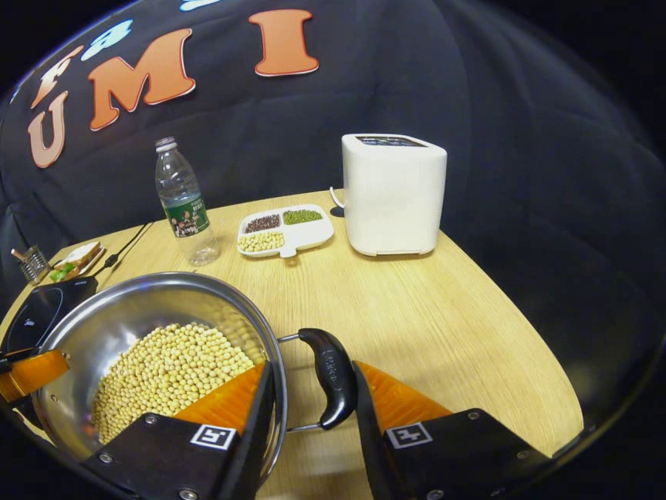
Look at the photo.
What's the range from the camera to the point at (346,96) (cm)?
Roughly 53.3 cm from the viewpoint.
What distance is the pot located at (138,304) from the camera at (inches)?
Looks like 7.3 in.
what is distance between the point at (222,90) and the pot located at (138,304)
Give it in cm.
roughly 59.1 cm
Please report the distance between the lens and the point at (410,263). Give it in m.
The camera is 0.318 m from the point at (410,263).
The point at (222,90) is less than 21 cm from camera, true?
No.
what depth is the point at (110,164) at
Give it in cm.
I'd estimate 44.5 cm.
